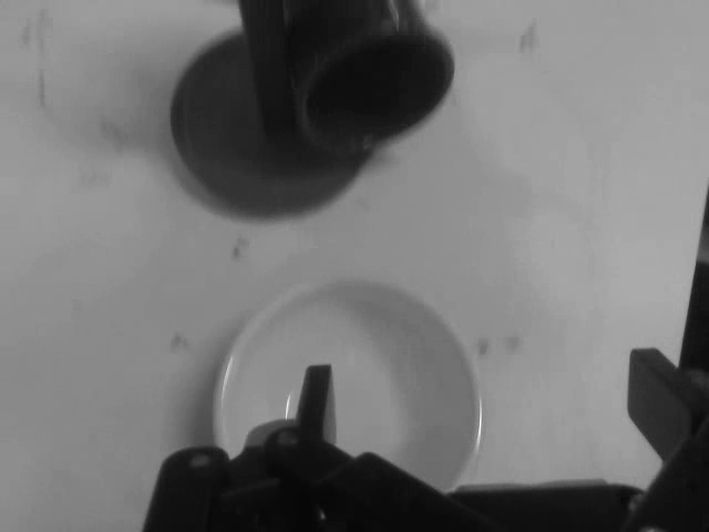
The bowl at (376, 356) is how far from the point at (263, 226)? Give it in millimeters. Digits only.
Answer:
120
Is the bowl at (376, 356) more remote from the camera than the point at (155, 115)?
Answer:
No
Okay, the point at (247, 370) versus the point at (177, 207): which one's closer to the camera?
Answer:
point at (247, 370)
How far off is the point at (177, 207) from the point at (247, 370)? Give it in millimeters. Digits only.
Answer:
144
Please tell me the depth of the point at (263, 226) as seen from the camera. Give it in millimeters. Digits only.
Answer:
457
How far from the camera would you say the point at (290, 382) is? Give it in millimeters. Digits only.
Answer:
405
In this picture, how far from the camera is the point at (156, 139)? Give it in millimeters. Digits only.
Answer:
479
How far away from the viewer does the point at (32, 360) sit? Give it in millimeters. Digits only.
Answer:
428
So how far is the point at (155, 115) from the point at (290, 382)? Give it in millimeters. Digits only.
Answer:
222
